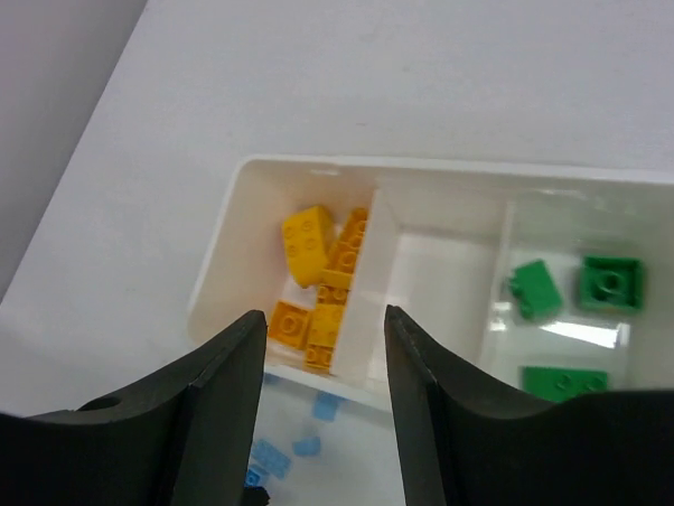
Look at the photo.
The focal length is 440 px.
Between point (433, 299) and point (568, 364), the object deeper in the scene is point (433, 299).
Of point (665, 67) and point (12, 178), the more remote from the camera is point (12, 178).
The distance from point (568, 364) to point (310, 405) is 185 mm.
Relative to point (632, 123), point (50, 208) is further back by 246 mm.
Point (310, 405) has a depth from the camera of 339 mm.
From point (665, 67) to point (12, 178) it is 718 mm.
